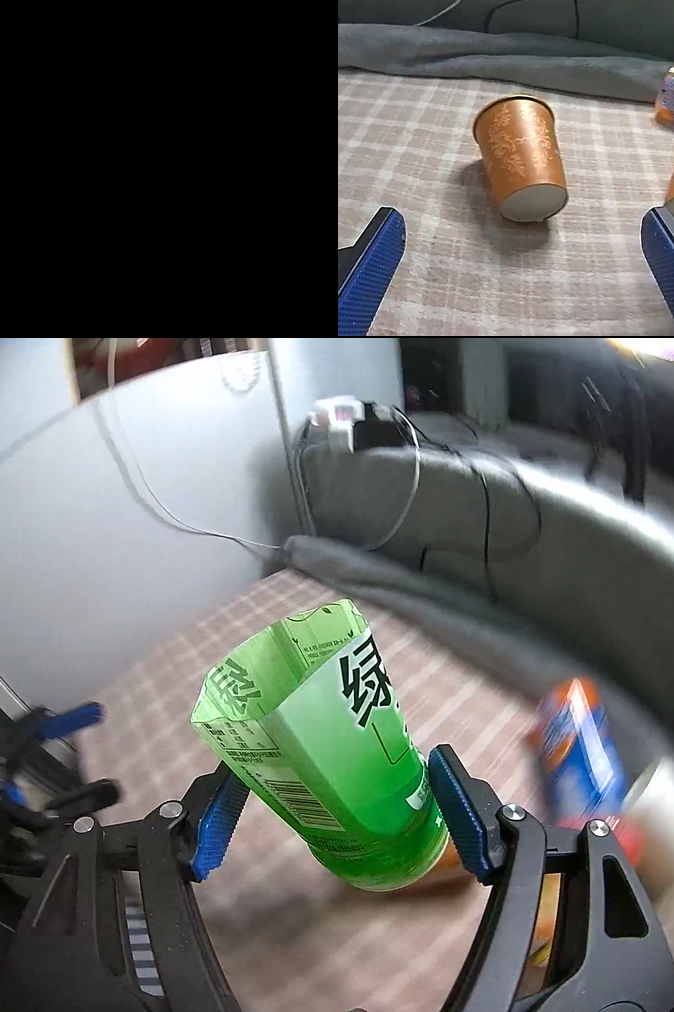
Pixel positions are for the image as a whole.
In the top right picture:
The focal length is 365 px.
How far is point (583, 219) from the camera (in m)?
0.285
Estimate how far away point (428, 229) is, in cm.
25.4
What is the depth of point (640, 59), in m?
0.456
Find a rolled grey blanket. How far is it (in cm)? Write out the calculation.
Position in the image: (484, 61)
Edge pixels: (491, 79), (496, 35)
Size in pixels = sqrt((496 - 491)**2 + (79 - 35)**2) = 44 px
Real size ~ 5.7 cm
Distance = focal length * real size / size in pixels = 365 * 5.7 / 44 = 47.3 cm
